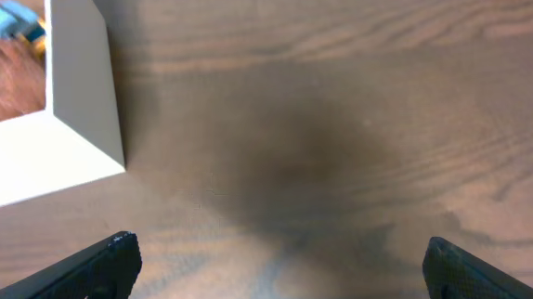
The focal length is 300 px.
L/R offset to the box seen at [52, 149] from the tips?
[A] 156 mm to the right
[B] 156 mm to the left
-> [B]
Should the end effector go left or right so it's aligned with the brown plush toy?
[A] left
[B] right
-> [A]
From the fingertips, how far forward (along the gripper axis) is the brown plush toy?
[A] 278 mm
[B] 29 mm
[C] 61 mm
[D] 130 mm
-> [D]
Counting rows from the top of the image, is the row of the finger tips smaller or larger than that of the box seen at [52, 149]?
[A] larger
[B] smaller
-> [A]
